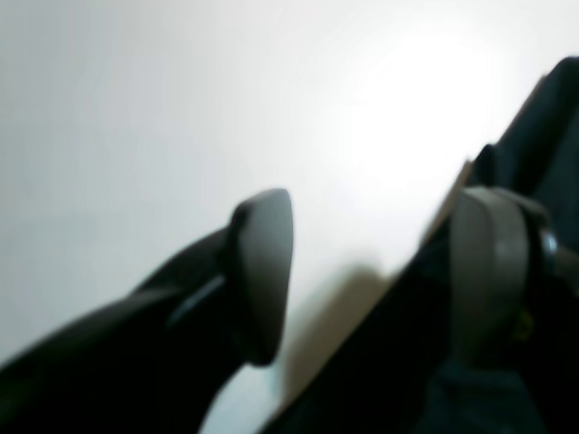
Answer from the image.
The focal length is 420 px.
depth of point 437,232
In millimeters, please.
Point 437,232 sits about 165 mm away.
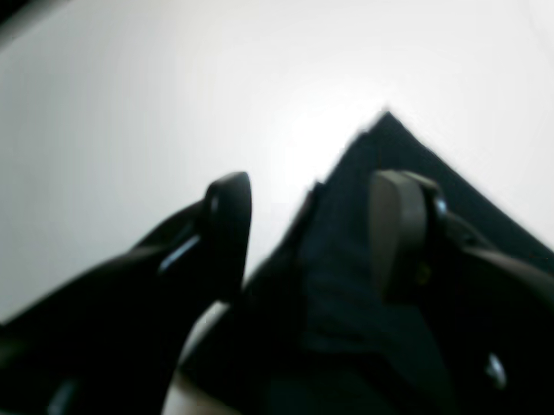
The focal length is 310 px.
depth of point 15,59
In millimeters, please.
Point 15,59 sits about 218 mm away.
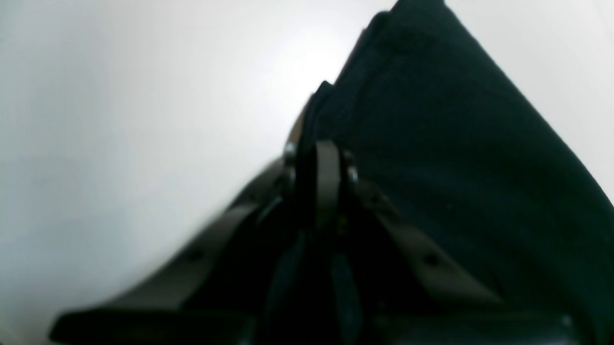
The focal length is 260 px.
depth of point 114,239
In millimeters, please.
Point 114,239 sits about 107 mm away.
